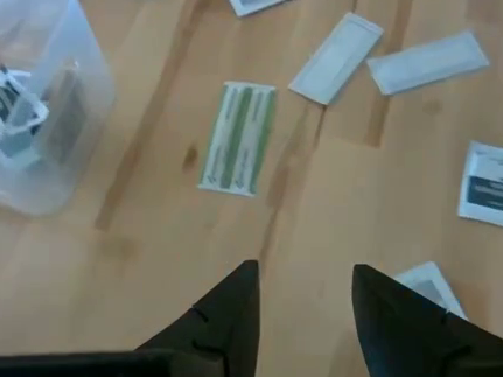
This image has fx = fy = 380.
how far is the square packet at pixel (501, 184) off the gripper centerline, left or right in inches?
right 5.6
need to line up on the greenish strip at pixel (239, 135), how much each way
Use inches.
left 1.5; up 0.6
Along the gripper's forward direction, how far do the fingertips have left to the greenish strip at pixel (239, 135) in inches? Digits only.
7.1
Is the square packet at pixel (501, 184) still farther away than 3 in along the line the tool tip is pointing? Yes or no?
Yes.
